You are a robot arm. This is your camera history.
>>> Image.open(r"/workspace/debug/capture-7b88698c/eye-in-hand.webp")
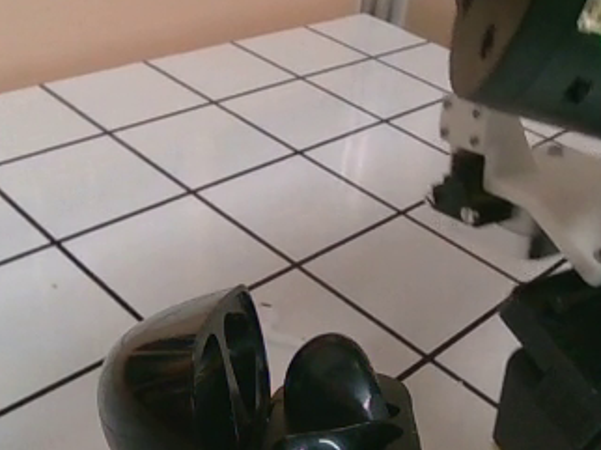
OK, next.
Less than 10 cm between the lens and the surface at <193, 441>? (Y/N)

Y

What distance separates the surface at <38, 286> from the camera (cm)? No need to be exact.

40 cm

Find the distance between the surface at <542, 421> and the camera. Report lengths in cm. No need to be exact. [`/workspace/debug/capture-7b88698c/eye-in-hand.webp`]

22 cm

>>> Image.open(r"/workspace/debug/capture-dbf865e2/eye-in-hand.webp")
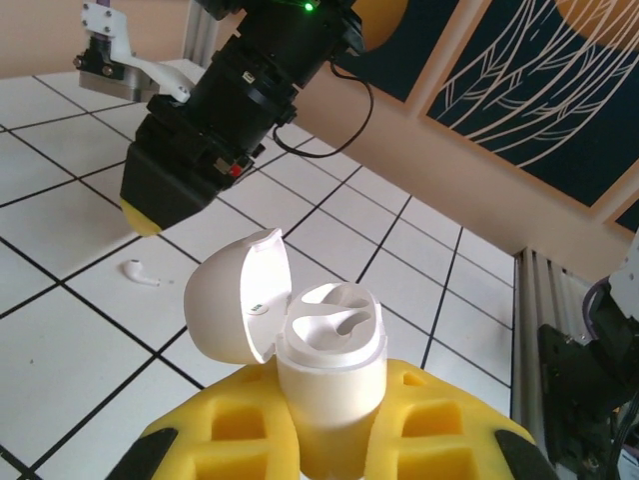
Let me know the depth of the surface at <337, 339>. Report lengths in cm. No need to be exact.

7 cm

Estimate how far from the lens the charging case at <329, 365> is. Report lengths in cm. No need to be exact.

6 cm

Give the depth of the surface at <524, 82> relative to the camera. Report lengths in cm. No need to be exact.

60 cm

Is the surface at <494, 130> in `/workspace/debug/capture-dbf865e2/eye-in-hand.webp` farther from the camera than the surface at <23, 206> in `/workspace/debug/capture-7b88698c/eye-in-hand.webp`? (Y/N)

Y

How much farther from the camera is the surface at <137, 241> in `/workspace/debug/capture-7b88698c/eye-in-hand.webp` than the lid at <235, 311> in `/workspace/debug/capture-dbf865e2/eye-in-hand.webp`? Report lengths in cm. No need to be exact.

37 cm

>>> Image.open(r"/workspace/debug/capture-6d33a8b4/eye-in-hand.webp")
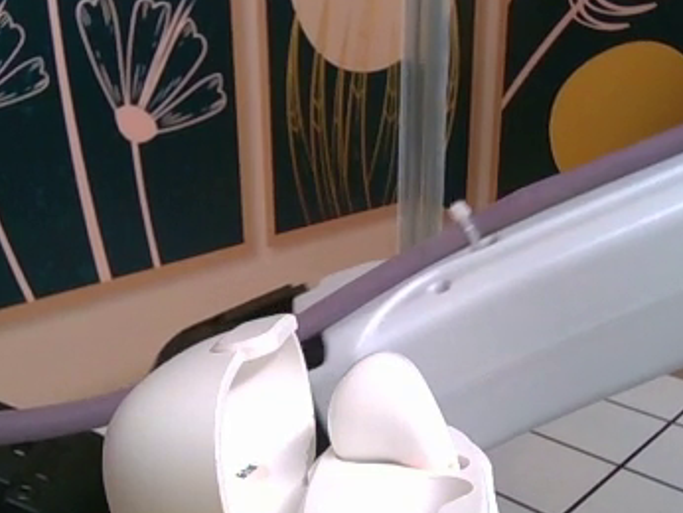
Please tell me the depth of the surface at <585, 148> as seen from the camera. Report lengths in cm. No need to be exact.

86 cm

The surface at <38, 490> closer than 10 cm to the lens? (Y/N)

N

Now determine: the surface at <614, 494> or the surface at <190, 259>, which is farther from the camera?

the surface at <190, 259>

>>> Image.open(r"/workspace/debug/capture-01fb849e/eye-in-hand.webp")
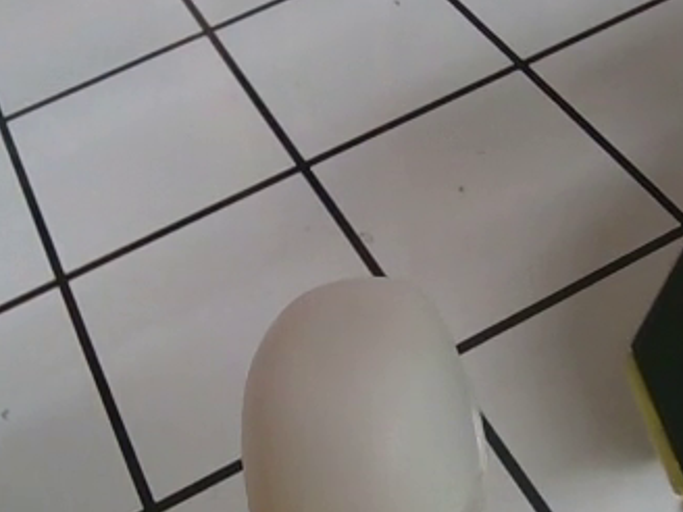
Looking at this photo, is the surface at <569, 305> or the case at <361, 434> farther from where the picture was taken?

the surface at <569, 305>

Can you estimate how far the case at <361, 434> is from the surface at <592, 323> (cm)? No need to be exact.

21 cm

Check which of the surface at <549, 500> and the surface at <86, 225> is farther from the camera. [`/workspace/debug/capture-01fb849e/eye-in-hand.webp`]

the surface at <86, 225>

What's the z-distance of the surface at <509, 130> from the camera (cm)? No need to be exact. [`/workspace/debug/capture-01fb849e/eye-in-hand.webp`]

32 cm

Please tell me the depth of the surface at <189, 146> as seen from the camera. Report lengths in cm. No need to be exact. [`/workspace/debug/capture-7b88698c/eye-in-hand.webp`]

55 cm

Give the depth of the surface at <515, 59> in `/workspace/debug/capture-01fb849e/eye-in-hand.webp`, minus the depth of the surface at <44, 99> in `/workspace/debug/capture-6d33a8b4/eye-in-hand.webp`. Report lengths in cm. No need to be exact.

-31 cm

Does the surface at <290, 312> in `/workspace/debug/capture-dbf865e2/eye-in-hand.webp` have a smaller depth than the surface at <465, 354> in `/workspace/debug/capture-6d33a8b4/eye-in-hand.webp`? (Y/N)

Y

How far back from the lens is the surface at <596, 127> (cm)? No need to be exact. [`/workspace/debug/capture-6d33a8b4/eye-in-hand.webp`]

85 cm

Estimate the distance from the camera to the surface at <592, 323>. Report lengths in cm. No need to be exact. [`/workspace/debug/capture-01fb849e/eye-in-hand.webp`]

26 cm

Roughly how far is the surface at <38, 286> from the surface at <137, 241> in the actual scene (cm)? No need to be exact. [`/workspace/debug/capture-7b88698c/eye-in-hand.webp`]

7 cm

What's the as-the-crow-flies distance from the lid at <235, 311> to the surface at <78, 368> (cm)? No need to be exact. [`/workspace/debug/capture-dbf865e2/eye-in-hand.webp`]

27 cm

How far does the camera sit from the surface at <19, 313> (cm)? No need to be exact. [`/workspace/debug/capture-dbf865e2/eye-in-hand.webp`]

29 cm

